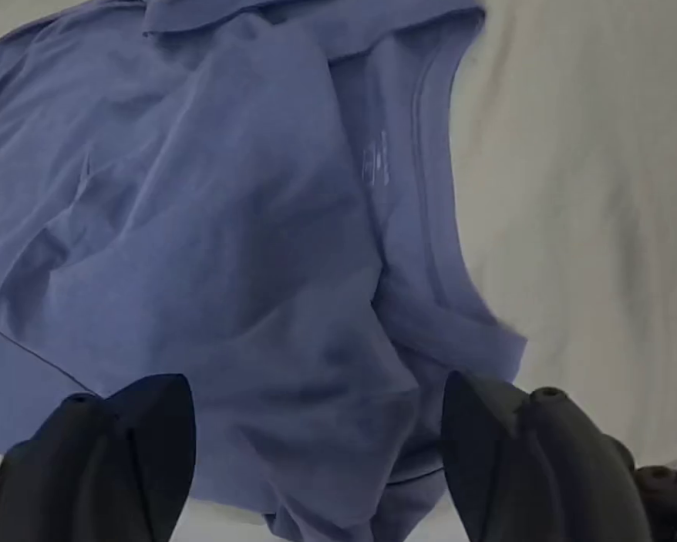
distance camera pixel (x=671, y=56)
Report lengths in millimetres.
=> Approx. 171 millimetres
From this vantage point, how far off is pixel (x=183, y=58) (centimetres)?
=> Approx. 25.3 centimetres
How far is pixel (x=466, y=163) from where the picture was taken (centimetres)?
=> Approx. 18.3 centimetres
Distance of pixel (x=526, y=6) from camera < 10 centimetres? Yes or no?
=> No
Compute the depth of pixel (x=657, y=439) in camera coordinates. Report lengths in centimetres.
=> Approx. 13.0 centimetres
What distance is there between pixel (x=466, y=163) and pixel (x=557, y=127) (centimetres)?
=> Approx. 4.8 centimetres
